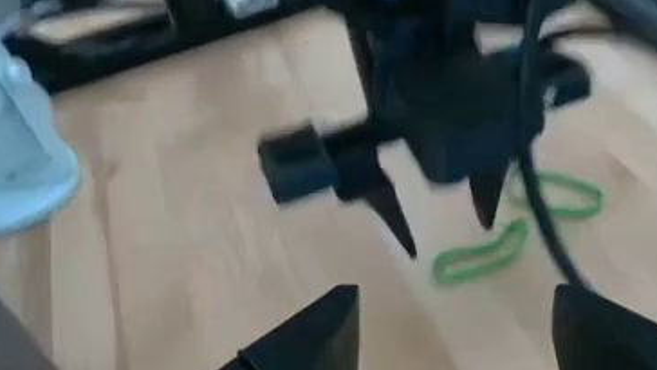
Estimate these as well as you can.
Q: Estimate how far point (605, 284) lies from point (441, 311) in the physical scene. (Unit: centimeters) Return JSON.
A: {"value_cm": 10.6}
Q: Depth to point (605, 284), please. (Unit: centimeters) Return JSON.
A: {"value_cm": 35.1}
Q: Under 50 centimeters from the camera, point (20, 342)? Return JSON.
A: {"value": true}
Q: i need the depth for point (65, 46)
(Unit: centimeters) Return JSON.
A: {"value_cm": 63.3}
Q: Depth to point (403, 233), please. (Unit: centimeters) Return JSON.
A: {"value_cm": 33.7}
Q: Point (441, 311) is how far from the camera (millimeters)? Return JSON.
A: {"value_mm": 364}
